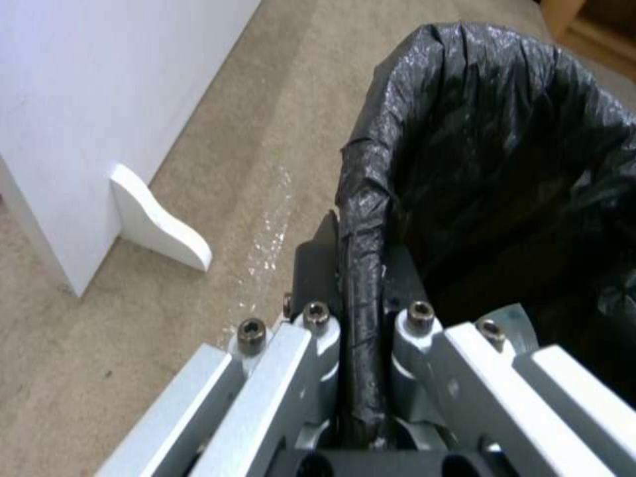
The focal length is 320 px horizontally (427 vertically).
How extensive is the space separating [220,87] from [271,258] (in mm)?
348

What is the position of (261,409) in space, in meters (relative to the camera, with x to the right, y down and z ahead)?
(-0.012, 0.026, 0.064)

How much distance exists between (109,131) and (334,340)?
0.430 metres

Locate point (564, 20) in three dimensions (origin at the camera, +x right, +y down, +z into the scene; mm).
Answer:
(1036, -684, 1362)

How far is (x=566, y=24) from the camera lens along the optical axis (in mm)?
1357

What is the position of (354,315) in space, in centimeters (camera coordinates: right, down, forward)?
(1.0, 1.7, 9.3)

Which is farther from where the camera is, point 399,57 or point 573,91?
point 573,91

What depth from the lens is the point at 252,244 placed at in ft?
1.836

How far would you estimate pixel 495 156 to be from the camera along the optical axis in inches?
6.44

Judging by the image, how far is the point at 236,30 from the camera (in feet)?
2.495

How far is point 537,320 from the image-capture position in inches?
8.46

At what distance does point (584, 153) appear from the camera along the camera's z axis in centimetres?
17.4

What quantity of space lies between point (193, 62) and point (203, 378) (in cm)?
60.7

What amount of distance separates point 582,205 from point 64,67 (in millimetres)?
434

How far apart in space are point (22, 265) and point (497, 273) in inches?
22.85

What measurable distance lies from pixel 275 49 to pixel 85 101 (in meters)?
0.566

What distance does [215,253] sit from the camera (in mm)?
533

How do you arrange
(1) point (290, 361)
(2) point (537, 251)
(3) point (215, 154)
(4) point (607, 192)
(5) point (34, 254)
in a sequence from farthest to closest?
(3) point (215, 154) → (5) point (34, 254) → (2) point (537, 251) → (4) point (607, 192) → (1) point (290, 361)

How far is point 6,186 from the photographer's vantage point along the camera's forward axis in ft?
0.988

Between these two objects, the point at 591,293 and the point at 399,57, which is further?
the point at 591,293

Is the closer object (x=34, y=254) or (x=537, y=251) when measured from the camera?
(x=537, y=251)

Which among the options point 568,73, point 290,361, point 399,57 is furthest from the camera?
point 568,73

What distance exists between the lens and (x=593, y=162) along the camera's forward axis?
0.176 metres
